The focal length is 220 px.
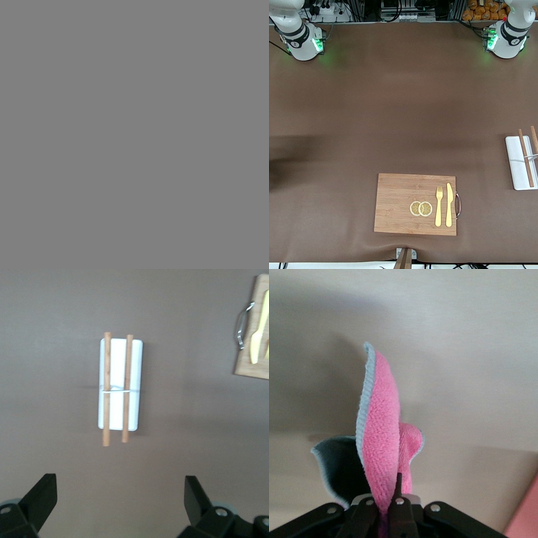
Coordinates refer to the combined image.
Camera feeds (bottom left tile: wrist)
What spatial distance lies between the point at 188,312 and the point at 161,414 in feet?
0.87

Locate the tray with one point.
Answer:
(121,384)

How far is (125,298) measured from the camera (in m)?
0.54

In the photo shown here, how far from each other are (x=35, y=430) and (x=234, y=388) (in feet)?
1.83

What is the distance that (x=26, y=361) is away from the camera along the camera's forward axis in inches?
22.65

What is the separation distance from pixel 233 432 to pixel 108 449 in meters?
0.35

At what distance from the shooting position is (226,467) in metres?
0.61

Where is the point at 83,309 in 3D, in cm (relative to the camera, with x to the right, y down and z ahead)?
(-12.8, -23.7, 54.8)

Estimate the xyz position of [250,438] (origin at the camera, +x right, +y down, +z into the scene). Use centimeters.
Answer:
(32.1, 9.7, 59.6)

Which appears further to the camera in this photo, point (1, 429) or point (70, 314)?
point (1, 429)

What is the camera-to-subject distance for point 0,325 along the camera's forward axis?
1.839 ft

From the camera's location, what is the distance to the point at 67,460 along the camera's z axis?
623 millimetres

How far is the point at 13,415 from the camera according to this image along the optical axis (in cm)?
60.3

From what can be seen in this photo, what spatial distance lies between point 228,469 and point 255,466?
7.4cm

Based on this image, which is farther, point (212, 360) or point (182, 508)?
point (182, 508)

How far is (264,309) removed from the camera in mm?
520

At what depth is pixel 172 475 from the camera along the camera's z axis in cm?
62.2

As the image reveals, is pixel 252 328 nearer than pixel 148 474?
Yes
